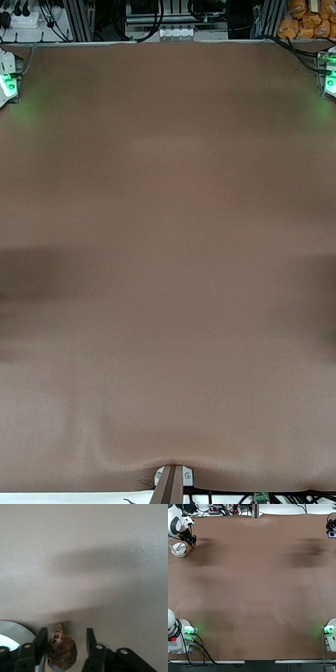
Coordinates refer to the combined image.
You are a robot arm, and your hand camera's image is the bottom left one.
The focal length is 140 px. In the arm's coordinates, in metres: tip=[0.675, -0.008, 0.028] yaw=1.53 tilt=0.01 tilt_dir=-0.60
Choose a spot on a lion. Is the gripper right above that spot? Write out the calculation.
Lion: pixel (62, 653)
Spot straight below the gripper: (66, 640)
Error right in the picture ≈ -0.002 m
Error up in the picture ≈ 0.001 m
Picture right, in the arm's axes = (cos(yaw), sin(yaw)) = (cos(1.53), sin(1.53)) = (0.041, 0.999)
Picture up, in the arm's axes = (-sin(yaw), cos(yaw)) = (-0.999, 0.041)
Move = error right * picture right + error up * picture up = -0.002 * (0.041, 0.999) + 0.001 * (-0.999, 0.041) = (-0.001, -0.002) m
Goal = tip + move = (0.675, -0.008) + (-0.001, -0.002) = (0.674, -0.010) m
Distance to move = sqrt((-0.001)^2 + (-0.002)^2) = 0.002 m
Lined up (within 0.02 m)? 0.002 < 0.02, so yes
